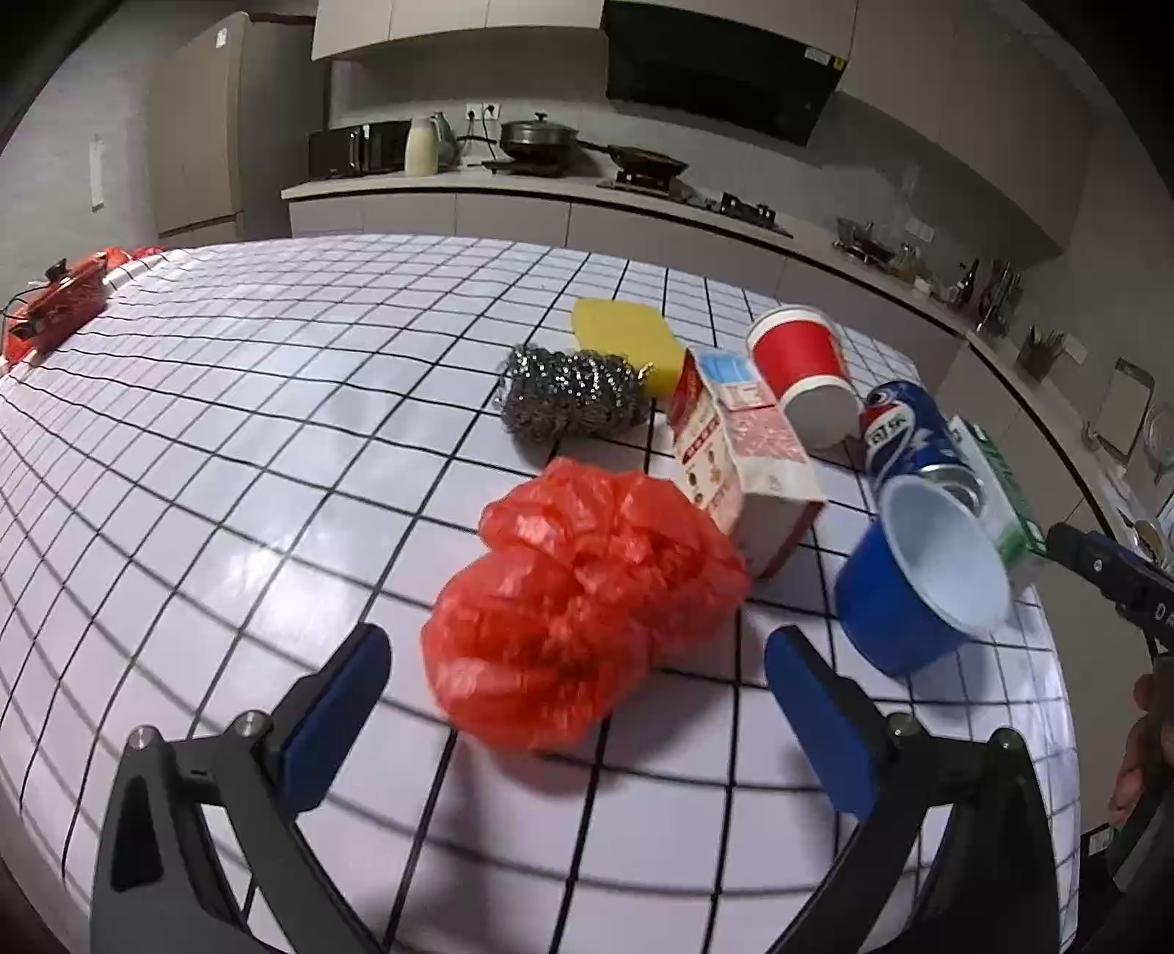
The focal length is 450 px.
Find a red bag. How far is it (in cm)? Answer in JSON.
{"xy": [580, 610], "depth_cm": 11.5}
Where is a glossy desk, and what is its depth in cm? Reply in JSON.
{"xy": [221, 456], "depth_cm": 18.8}
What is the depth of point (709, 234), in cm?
127.0
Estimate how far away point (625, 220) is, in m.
1.301
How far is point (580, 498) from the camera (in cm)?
13.1
